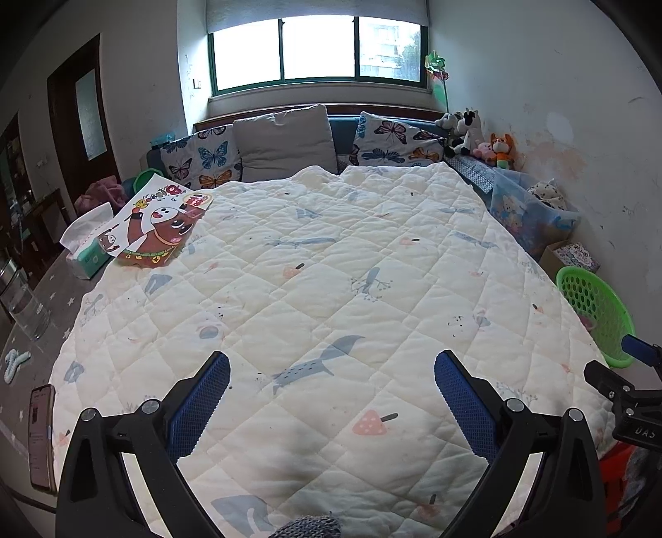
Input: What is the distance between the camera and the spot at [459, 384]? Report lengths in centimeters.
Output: 8.5 centimeters.
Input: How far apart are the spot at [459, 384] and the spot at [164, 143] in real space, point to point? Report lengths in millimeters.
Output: 2007 millimeters.
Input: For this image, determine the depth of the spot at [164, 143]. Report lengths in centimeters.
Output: 131.8 centimeters.
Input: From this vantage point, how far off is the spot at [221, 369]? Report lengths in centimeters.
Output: 10.1 centimeters.
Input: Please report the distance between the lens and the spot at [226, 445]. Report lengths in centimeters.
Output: 16.6 centimeters.
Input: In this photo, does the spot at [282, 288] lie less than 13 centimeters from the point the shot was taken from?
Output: No.
